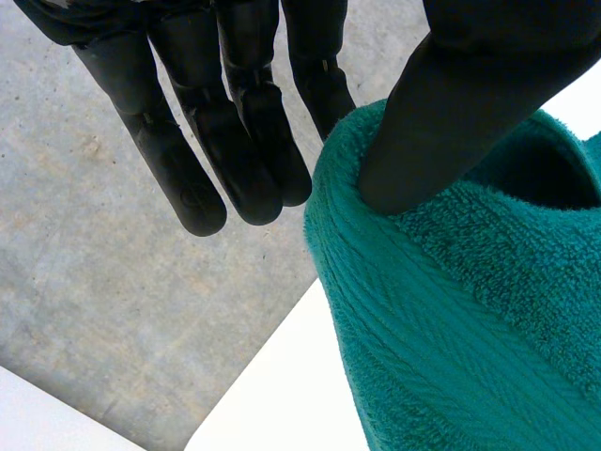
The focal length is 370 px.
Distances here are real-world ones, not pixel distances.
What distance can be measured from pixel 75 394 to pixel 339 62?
694mm

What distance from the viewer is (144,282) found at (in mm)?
578

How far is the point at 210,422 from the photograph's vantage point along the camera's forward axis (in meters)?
0.598

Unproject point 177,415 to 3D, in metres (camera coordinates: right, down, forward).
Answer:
(-0.206, 0.310, 0.606)

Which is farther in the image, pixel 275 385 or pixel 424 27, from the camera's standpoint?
pixel 424 27

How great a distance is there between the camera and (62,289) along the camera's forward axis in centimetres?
54.4

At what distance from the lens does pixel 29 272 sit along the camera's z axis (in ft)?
1.738

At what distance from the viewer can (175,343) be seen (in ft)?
1.963

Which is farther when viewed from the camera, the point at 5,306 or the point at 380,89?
the point at 380,89

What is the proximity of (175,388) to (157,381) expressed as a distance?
0.102ft

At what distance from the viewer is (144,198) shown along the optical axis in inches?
22.45

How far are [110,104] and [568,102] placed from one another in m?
0.614

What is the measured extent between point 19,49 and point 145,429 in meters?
0.598

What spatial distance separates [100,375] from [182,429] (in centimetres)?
16.3

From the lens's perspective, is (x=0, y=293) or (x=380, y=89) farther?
(x=380, y=89)

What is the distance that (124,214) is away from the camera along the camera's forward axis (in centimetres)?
56.3

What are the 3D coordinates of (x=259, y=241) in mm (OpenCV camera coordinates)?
(-71, 23, 630)

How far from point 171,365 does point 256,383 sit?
0.488 feet

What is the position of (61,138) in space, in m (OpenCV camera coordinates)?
(-0.349, -0.131, 0.531)

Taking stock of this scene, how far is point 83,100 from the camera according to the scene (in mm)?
536

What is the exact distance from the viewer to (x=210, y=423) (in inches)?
23.42
